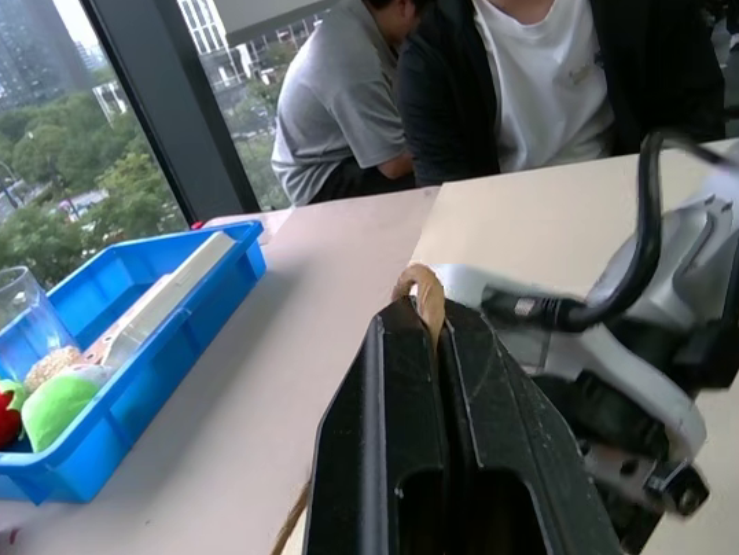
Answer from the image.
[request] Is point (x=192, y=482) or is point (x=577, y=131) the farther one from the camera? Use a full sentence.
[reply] From the camera's viewpoint, the farther of point (x=192, y=482) and point (x=577, y=131) is point (x=577, y=131).
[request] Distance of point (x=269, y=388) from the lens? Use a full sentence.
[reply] From the viewpoint of this photo, point (x=269, y=388) is 44.7 centimeters away.
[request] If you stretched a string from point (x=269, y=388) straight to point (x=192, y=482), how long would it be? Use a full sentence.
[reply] The Euclidean distance from point (x=269, y=388) to point (x=192, y=482) measures 9.5 centimeters.
